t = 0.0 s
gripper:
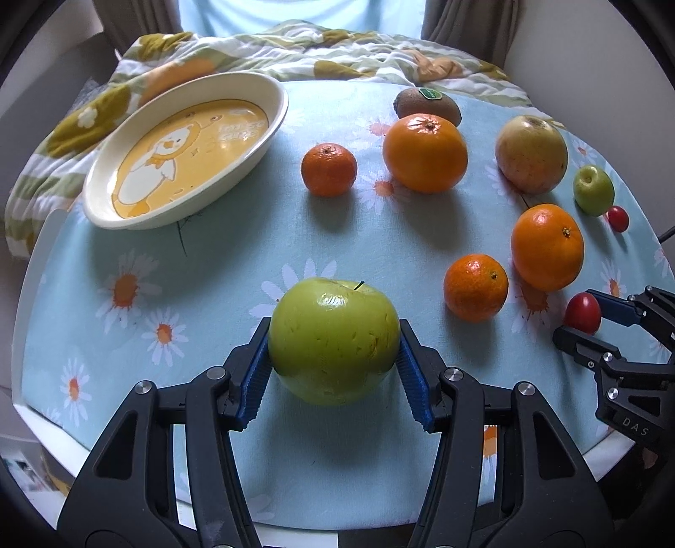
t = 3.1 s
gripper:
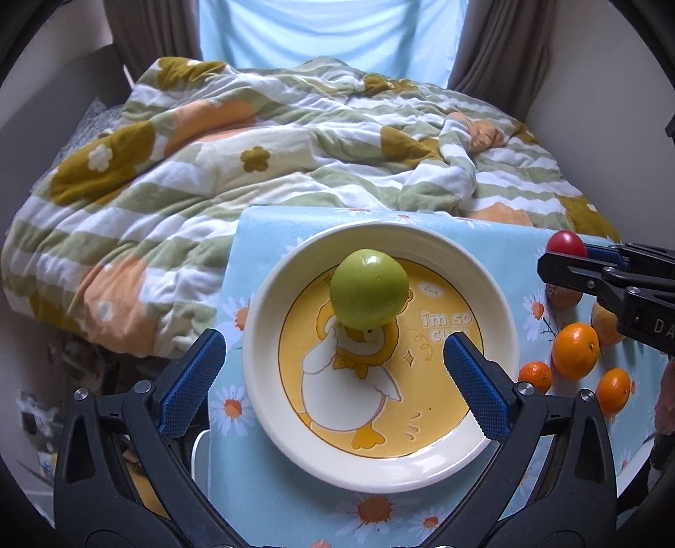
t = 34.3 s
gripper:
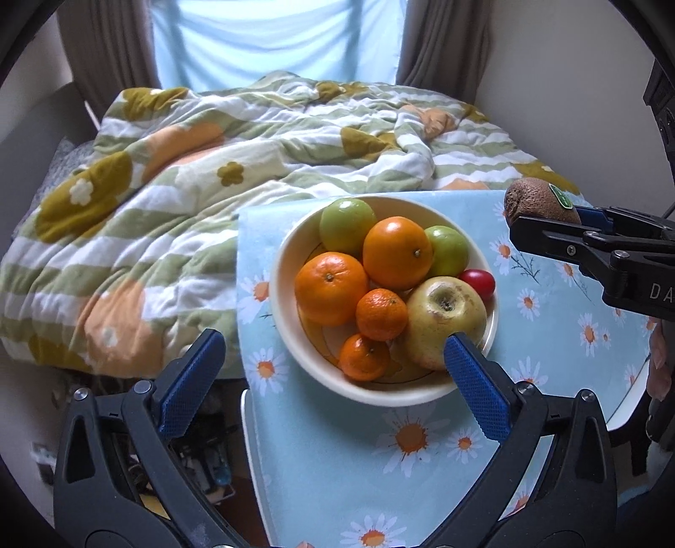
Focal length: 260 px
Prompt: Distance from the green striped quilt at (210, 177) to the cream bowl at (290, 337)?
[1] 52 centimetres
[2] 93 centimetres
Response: [1] 52 centimetres

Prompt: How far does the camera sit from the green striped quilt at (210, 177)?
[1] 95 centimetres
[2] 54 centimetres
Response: [2] 54 centimetres

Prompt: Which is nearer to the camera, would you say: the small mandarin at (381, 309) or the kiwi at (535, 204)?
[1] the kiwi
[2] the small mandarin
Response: [1] the kiwi

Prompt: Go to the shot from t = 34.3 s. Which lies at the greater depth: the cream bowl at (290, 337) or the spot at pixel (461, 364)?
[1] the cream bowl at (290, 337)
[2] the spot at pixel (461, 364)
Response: [1] the cream bowl at (290, 337)

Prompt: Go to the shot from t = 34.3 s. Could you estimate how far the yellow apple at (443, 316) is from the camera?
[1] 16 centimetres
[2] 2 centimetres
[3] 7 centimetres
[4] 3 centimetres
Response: [1] 16 centimetres

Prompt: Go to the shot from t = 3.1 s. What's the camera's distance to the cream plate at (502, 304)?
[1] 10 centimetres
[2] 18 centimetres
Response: [2] 18 centimetres

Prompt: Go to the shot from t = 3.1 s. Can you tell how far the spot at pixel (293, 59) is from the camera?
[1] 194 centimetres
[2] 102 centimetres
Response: [2] 102 centimetres

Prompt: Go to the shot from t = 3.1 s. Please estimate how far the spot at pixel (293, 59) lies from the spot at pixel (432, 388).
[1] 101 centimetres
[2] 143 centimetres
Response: [2] 143 centimetres

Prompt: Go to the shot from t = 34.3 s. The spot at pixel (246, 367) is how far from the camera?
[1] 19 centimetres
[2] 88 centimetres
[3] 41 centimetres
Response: [1] 19 centimetres

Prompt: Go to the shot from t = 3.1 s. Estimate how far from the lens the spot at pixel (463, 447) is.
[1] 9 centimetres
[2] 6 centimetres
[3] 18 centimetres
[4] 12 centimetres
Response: [4] 12 centimetres

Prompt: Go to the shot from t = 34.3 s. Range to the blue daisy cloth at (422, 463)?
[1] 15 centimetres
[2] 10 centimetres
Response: [1] 15 centimetres

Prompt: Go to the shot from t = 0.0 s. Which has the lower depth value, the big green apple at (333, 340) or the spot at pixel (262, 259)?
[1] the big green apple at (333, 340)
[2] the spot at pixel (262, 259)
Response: [1] the big green apple at (333, 340)

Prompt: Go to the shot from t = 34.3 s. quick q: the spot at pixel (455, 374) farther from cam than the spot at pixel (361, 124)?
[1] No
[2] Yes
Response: [1] No

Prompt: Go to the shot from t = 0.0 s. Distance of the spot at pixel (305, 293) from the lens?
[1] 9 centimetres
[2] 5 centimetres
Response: [1] 9 centimetres

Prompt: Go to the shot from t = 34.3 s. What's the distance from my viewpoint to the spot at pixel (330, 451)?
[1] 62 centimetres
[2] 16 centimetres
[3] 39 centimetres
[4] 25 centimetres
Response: [2] 16 centimetres

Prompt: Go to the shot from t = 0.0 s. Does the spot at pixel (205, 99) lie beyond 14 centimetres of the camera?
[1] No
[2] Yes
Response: [2] Yes

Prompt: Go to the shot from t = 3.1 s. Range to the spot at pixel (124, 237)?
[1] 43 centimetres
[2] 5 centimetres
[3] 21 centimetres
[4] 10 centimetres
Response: [1] 43 centimetres

